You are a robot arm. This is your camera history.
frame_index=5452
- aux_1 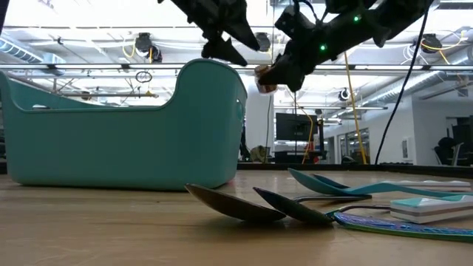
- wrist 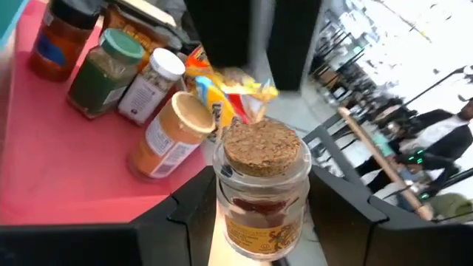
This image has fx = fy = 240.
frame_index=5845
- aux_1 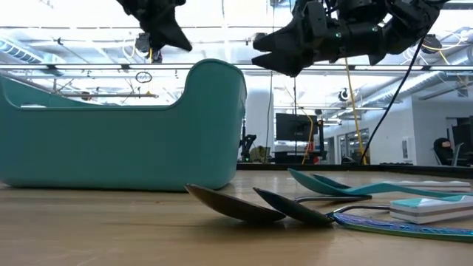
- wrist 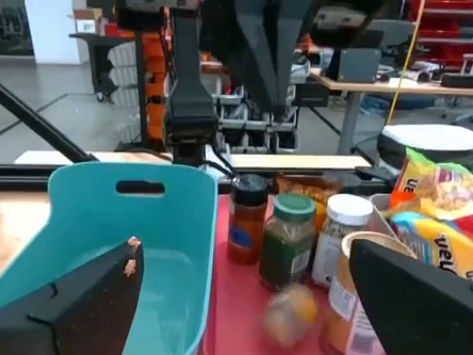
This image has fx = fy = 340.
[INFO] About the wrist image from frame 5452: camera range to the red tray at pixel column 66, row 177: 24.0 cm
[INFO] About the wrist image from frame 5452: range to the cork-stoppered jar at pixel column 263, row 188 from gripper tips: 2.7 cm
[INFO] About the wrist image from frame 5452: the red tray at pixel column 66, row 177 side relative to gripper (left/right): left
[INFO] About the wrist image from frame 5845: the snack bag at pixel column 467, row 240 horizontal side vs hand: right
